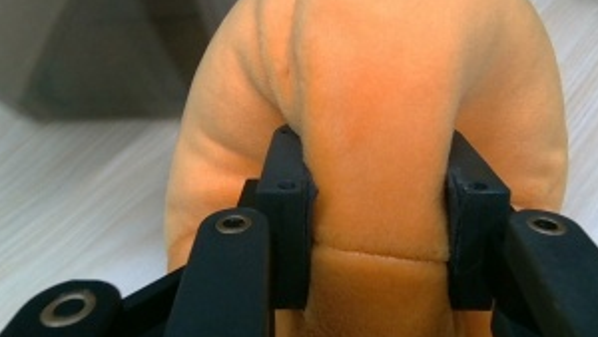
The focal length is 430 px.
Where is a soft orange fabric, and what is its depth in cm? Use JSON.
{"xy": [381, 50], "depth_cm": 8.5}
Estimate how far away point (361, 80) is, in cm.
8.4
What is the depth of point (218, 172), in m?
0.121
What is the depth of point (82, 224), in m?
0.199
